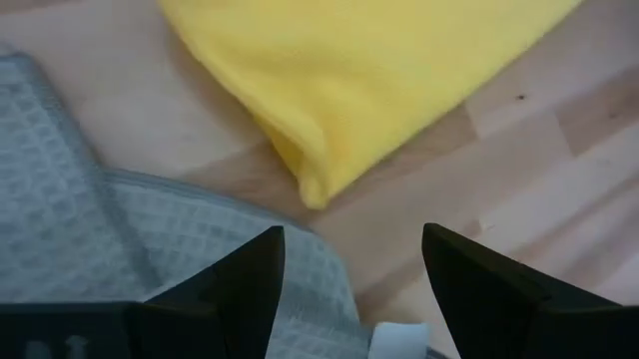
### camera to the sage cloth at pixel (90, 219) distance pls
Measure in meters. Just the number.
0.12

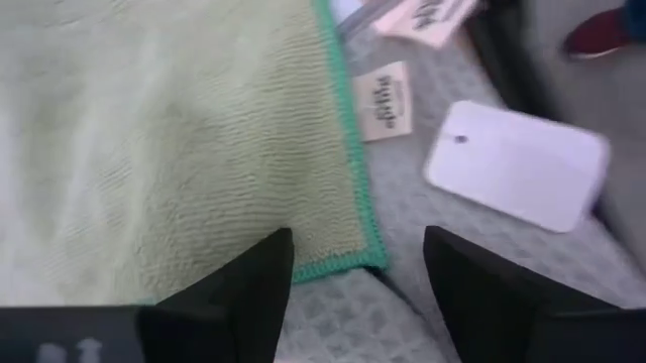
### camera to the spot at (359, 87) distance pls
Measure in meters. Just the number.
0.13

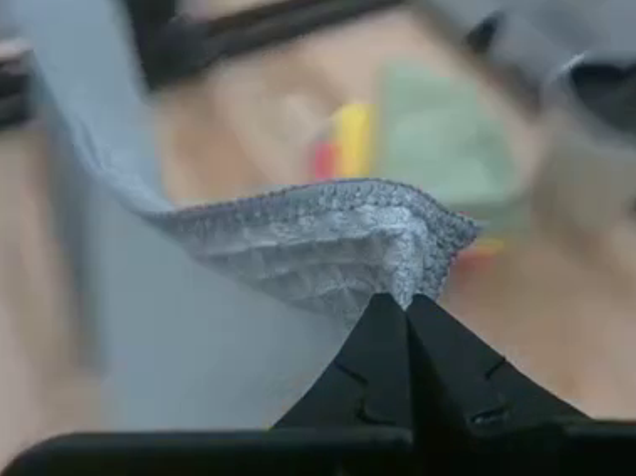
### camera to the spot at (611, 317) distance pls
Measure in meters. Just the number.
0.49

